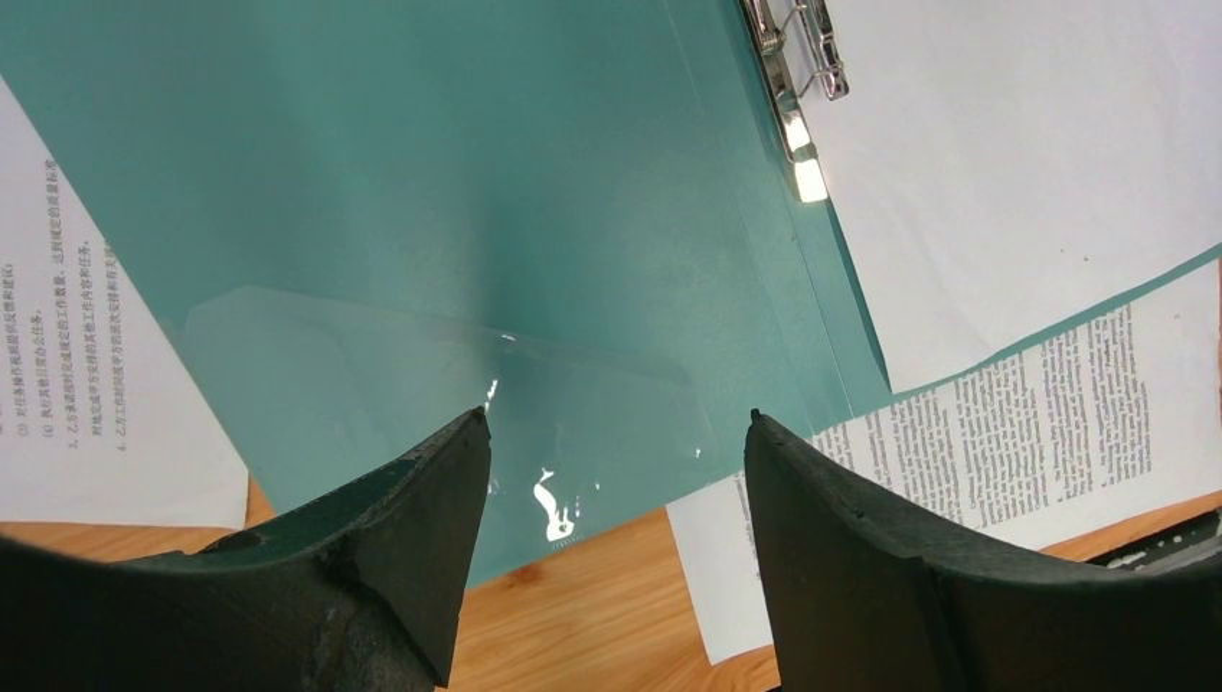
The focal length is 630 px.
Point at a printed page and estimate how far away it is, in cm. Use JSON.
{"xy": [116, 450], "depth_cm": 25.2}
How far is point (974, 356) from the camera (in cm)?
29.6
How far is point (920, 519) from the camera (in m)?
0.086
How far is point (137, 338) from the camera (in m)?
0.244
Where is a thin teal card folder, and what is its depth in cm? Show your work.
Position in the image: (443, 205)
Edge pixels: (165, 329), (754, 64)
Span in pixels = sqrt((754 - 165)**2 + (329 - 64)**2) = 646 px
Actual span ~ 26.0 cm
Depth = focal length * actual span / span in pixels = 630 * 26.0 / 646 = 25.4 cm
